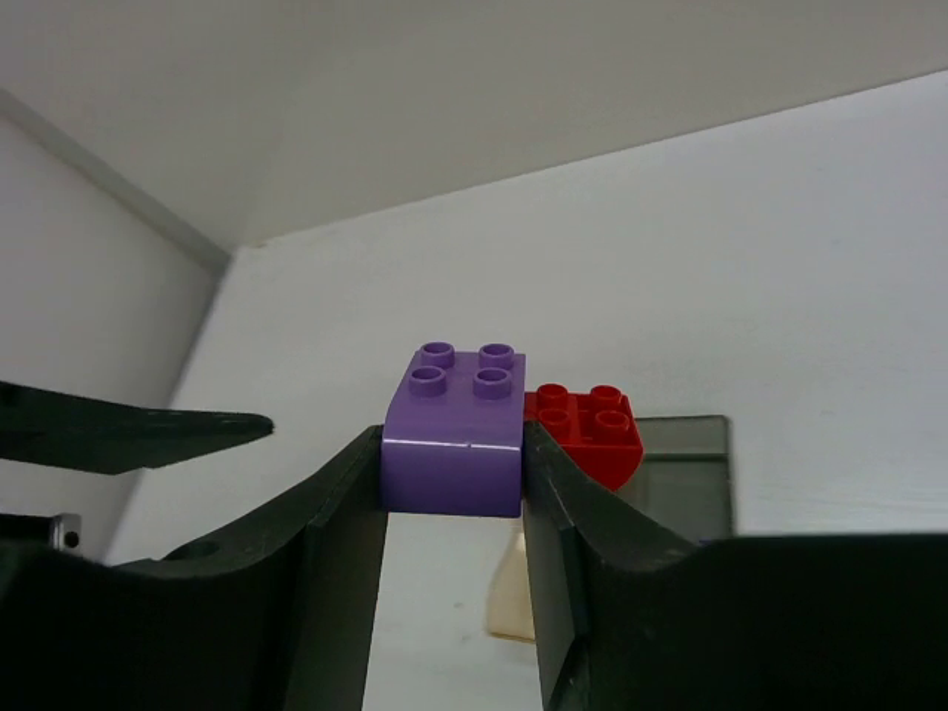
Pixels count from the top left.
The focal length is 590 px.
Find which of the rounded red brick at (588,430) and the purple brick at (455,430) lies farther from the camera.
the rounded red brick
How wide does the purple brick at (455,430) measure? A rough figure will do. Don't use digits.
three centimetres
